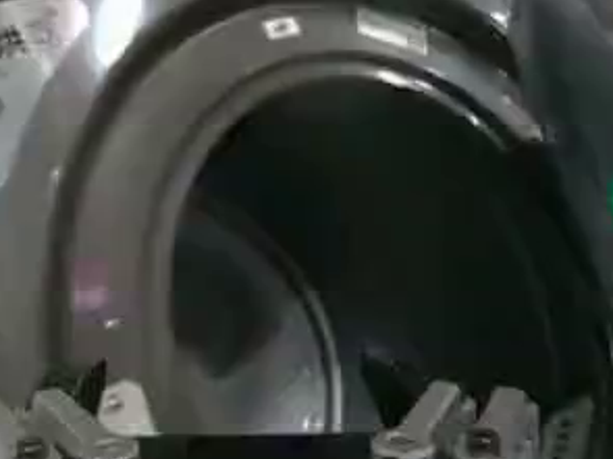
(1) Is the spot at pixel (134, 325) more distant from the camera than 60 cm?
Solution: Nope
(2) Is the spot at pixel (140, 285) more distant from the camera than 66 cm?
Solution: Nope
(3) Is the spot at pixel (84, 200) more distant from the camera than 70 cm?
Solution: Nope
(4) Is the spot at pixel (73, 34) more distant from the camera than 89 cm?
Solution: Nope
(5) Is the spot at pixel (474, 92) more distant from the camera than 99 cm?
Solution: Nope
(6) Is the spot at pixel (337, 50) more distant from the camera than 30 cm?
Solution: Yep
